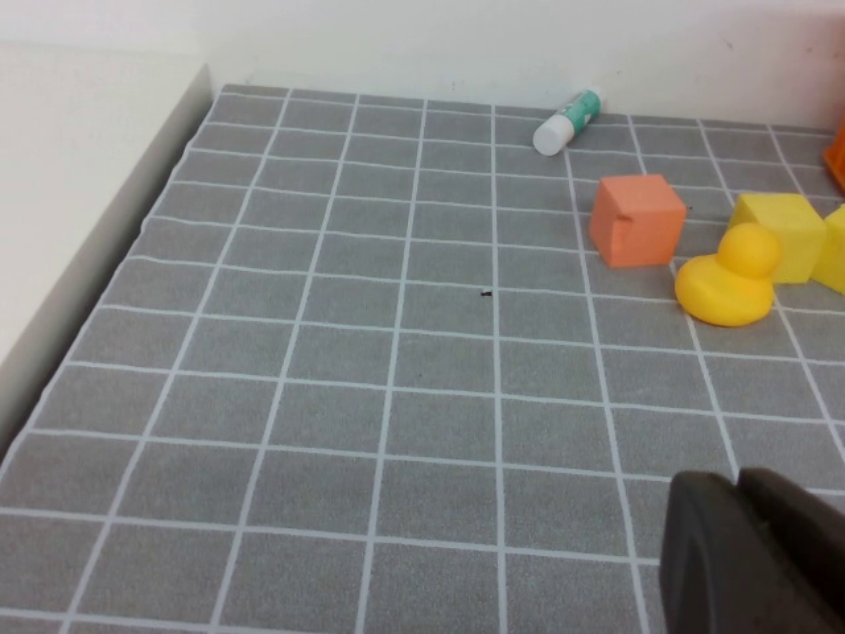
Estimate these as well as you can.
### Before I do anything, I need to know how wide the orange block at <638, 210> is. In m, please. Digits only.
0.052

